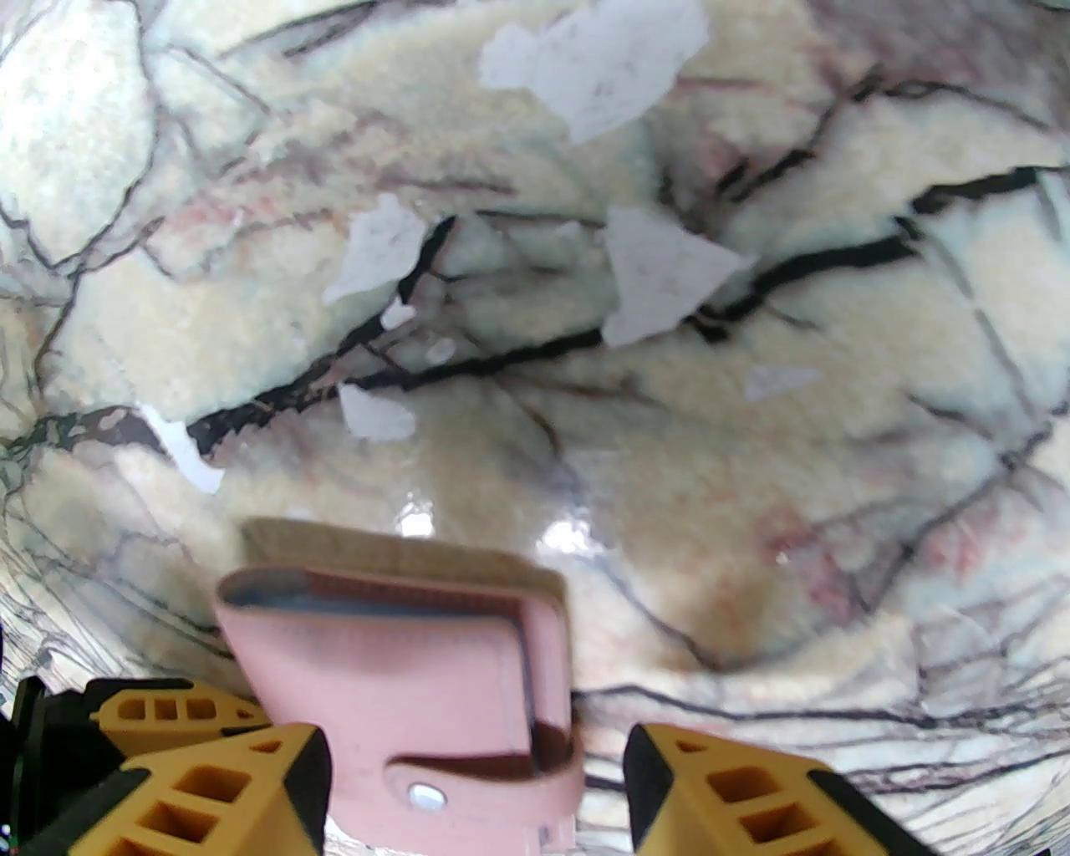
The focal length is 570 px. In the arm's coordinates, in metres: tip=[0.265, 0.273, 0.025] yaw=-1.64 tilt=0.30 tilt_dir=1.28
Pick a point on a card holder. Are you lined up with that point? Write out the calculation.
Card holder: at (436, 688)
Going straight down, the gripper lands at: (509, 673)
Error right in the picture ≈ -0.014 m
Error up in the picture ≈ -0.006 m
Picture right, in the arm's axes = (cos(yaw), sin(yaw)) = (cos(-1.64), sin(-1.64)) = (-0.069, -0.998)
Picture up, in the arm's axes = (-sin(yaw), cos(yaw)) = (0.998, -0.069)
Move = error right × picture right + error up × picture up = -0.014 × (-0.069, -0.998) + (-0.006) × (0.998, -0.069) = (-0.005, 0.014) m
New position = tip + move = (0.265, 0.273) + (-0.005, 0.014) = (0.260, 0.287) m
Length of the move = √((-0.005)² + 0.014²) = 0.015 m
Lined up (within 0.02 m)? 0.015 < 0.02, so yes
